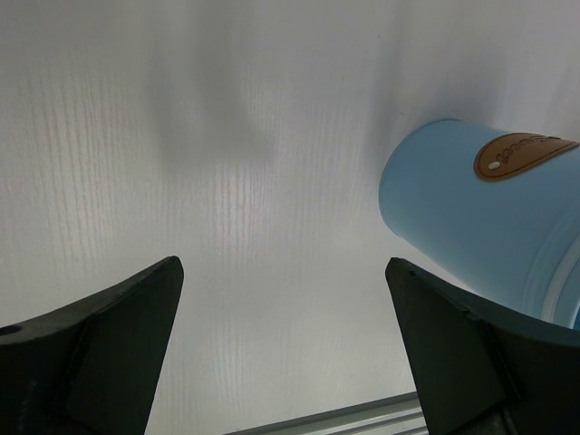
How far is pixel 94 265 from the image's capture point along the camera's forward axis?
0.755 feet

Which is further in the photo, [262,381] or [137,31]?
[262,381]

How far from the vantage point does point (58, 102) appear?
0.189m

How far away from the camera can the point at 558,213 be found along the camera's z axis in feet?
0.517

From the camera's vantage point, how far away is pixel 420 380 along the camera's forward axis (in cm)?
11.5

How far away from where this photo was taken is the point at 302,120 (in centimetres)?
23.5

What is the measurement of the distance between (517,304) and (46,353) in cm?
19.0

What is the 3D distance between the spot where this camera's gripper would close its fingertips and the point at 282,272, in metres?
0.131

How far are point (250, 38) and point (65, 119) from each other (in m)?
0.114

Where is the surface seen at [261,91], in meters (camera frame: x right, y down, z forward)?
(-0.019, -0.080, 0.220)

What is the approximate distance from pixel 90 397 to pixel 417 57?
0.854 feet

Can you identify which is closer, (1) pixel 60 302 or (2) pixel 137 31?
(2) pixel 137 31

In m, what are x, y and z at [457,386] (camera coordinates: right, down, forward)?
(0.043, 0.043, 0.091)

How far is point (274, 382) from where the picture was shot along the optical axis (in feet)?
1.061

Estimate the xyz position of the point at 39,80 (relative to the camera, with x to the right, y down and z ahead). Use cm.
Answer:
(-13.2, -7.4, 18.3)

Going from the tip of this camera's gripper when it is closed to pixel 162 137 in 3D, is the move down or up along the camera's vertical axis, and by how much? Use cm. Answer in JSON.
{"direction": "up", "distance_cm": 7.0}

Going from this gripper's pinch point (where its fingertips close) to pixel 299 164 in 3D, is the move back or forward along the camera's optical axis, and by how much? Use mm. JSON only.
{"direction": "forward", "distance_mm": 98}

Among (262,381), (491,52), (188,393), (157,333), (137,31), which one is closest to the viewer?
(157,333)

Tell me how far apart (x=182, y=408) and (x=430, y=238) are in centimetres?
24.8

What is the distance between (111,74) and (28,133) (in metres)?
0.055

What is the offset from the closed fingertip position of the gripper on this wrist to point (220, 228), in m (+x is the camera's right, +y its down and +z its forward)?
(-0.048, -0.014, 0.098)

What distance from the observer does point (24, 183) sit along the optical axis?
0.199 meters

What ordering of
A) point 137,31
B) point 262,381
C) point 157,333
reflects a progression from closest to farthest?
1. point 157,333
2. point 137,31
3. point 262,381

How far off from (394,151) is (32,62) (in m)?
0.229

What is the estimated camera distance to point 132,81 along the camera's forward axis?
196 mm

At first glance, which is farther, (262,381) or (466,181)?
(262,381)

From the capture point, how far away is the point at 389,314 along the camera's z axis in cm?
33.5
